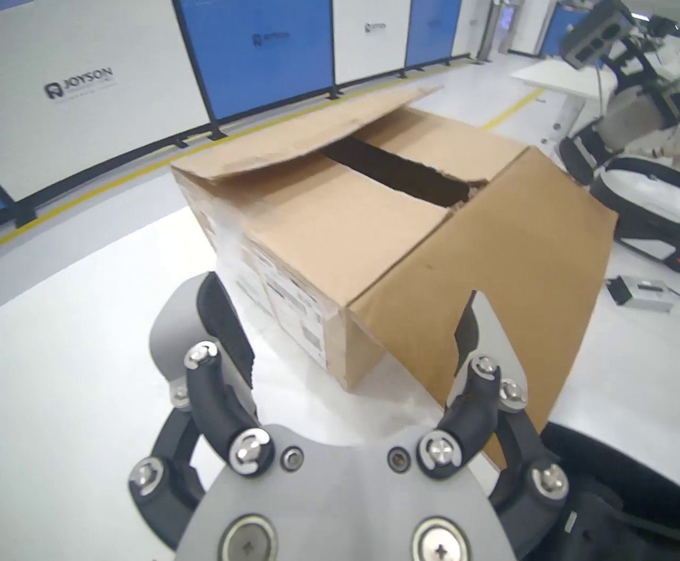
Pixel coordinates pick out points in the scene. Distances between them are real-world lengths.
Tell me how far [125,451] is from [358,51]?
12.007 ft

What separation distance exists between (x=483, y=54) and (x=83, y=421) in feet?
20.087

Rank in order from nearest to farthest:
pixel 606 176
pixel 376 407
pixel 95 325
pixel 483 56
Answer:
pixel 376 407, pixel 95 325, pixel 606 176, pixel 483 56

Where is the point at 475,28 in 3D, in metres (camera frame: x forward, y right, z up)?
(3.793, 2.078, 4.095)

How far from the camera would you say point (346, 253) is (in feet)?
0.539

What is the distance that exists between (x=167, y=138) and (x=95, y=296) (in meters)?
2.194

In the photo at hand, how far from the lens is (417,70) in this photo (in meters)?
3.565

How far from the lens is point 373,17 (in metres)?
2.547

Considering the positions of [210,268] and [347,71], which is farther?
[347,71]

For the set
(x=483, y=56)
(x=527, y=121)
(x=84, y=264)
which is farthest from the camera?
(x=483, y=56)

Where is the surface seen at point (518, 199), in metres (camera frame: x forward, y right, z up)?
(0.217, 0.150, 0.071)

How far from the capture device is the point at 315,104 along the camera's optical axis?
2.633m

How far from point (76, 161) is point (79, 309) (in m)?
2.096

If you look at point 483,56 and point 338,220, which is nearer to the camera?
point 338,220

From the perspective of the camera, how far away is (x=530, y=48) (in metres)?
4.093

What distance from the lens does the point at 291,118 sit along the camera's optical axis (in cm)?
242.3

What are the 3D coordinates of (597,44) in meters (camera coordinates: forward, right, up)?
(0.220, 0.259, 0.245)

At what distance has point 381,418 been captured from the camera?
0.248m

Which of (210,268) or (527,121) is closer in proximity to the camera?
(210,268)

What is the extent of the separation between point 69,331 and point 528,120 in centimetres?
359.8

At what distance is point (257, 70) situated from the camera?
209.3 cm

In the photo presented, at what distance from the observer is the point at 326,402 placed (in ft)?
0.844

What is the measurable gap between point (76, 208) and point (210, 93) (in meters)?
1.291
